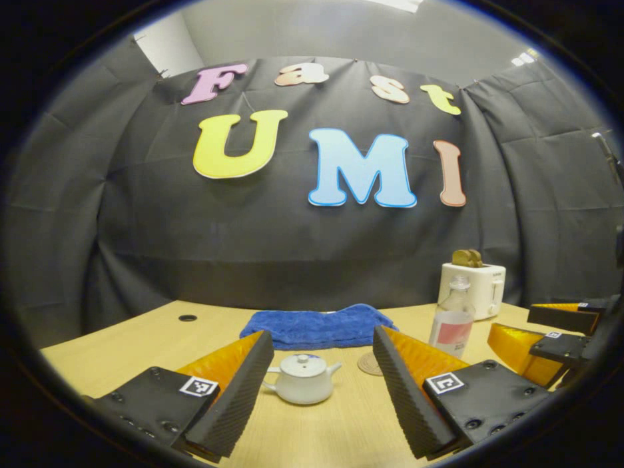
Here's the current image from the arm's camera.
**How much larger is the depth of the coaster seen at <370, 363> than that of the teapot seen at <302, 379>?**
About 10.5 centimetres further away.

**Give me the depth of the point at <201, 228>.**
Close to 67.5 centimetres.

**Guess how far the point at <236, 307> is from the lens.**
Around 67.6 centimetres.

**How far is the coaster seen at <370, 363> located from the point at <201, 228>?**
About 67.8 centimetres, straight-line.

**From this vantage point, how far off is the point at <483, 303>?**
41.8 centimetres from the camera.

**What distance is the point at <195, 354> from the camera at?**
I'd estimate 32.7 centimetres.

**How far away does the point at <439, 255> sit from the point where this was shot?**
That's 65.1 centimetres.

